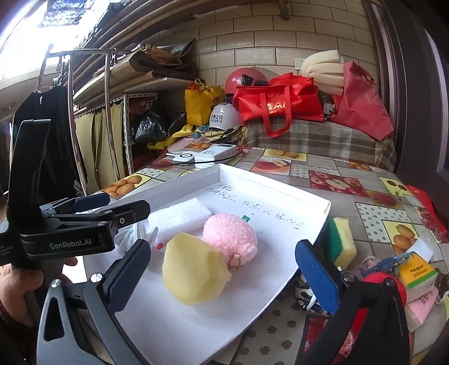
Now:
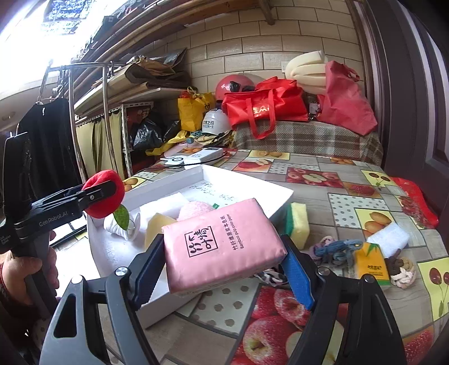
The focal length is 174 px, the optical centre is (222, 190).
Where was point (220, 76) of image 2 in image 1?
[230, 69]
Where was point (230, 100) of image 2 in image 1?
[242, 94]
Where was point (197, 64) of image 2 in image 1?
[205, 55]
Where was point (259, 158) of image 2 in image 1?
[275, 158]
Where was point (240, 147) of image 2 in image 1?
[251, 144]
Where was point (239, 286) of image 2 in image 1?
[286, 321]
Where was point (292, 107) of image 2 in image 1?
[308, 106]
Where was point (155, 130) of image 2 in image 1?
[159, 123]
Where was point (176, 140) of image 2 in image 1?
[181, 134]
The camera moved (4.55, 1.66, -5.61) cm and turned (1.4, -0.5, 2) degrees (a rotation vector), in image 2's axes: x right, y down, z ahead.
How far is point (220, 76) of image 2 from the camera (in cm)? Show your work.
Match in image 1: (230, 69)
Lens distortion: too large to triangulate
Depth: about 101.8 cm
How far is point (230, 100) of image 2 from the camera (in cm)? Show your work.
Match in image 1: (242, 94)
Lens distortion: too large to triangulate
Depth: about 77.6 cm
